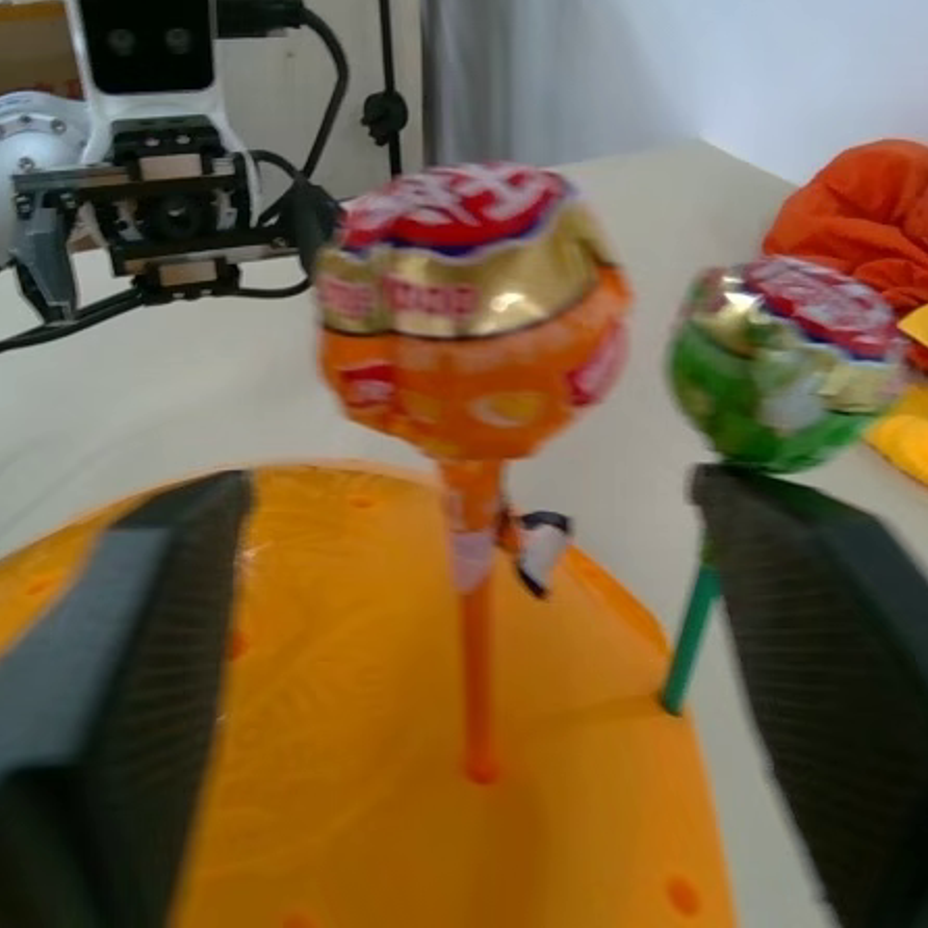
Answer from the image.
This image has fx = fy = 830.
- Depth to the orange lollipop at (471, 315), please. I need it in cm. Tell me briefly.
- The orange lollipop at (471, 315) sits 9 cm from the camera.
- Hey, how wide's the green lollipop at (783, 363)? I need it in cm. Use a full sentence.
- The true width of the green lollipop at (783, 363) is 3 cm.
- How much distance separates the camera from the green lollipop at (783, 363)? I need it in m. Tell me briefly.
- The depth of the green lollipop at (783, 363) is 0.10 m.
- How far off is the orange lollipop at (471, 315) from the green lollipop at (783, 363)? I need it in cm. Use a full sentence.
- The distance of the green lollipop at (783, 363) from the orange lollipop at (471, 315) is about 4 cm.
